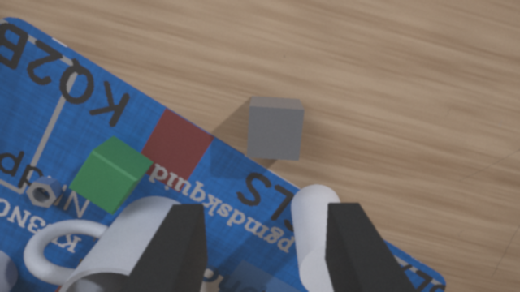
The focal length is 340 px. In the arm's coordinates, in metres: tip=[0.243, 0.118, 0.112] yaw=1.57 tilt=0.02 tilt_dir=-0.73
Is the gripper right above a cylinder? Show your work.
Cylinder: pixel (312, 235)
Spot straight below the gripper: (266, 123)
Gap right in the picture: about 0.026 m
Gap up in the picture: about -0.059 m
Picture right, in the arm's axes = (cos(yaw), sin(yaw)) = (cos(1.57), sin(1.57)) = (0.001, 1.000)
Picture up, in the arm's axes = (-sin(yaw), cos(yaw)) = (-1.000, 0.001)
Move = gap right * picture right + gap up * picture up = 0.026 * (0.001, 1.000) + (-0.059) * (-1.000, 0.001) = (0.059, 0.026) m
New position = tip + move = (0.243, 0.118) + (0.059, 0.026) = (0.302, 0.144) m
Distance to move = sqrt(0.059^2 + 0.026^2) = 0.064 m
Lined up (within 0.02 m)? 0.064 >= 0.02, so no
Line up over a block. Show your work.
Block: pixel (275, 128)
Spot straight below the gripper: (266, 123)
Gap right in the picture: about 0.005 m
Gap up in the picture: about -0.003 m
Picture right, in the arm's axes = (cos(yaw), sin(yaw)) = (cos(1.57), sin(1.57)) = (0.001, 1.000)
Picture up, in the arm's axes = (-sin(yaw), cos(yaw)) = (-1.000, 0.001)
Move = gap right * picture right + gap up * picture up = 0.005 * (0.001, 1.000) + (-0.003) * (-1.000, 0.001) = (0.003, 0.005) m
New position = tip + move = (0.243, 0.118) + (0.003, 0.005) = (0.246, 0.123) m
Distance to move = sqrt(0.003^2 + 0.005^2) = 0.006 m
Lined up to begin with (within 0.02 m)? 0.006 < 0.02, so yes
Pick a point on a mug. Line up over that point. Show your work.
Mug: pixel (106, 253)
Spot straight below the gripper: (266, 123)
Gap right in the picture: about -0.092 m
Gap up in the picture: about -0.065 m
Picture right, in the arm's axes = (cos(yaw), sin(yaw)) = (cos(1.57), sin(1.57)) = (0.001, 1.000)
Picture up, in the arm's axes = (-sin(yaw), cos(yaw)) = (-1.000, 0.001)
Move = gap right * picture right + gap up * picture up = -0.092 * (0.001, 1.000) + (-0.065) * (-1.000, 0.001) = (0.065, -0.092) m
New position = tip + move = (0.243, 0.118) + (0.065, -0.092) = (0.308, 0.026) m
Distance to move = sqrt(0.065^2 + (-0.092)^2) = 0.113 m
Lined up to begin with (within 0.02 m)? 0.113 >= 0.02, so no
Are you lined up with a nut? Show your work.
Nut: pixel (41, 195)
Spot straight below the gripper: (266, 123)
Gap right in the picture: about -0.171 m
Gap up in the picture: about -0.062 m
Picture right, in the arm's axes = (cos(yaw), sin(yaw)) = (cos(1.57), sin(1.57)) = (0.001, 1.000)
Picture up, in the arm's axes = (-sin(yaw), cos(yaw)) = (-1.000, 0.001)
Move = gap right * picture right + gap up * picture up = -0.171 * (0.001, 1.000) + (-0.062) * (-1.000, 0.001) = (0.062, -0.171) m
New position = tip + move = (0.243, 0.118) + (0.062, -0.171) = (0.305, -0.053) m
Distance to move = sqrt(0.062^2 + (-0.171)^2) = 0.182 m
Lined up (within 0.02 m)? 0.182 >= 0.02, so no
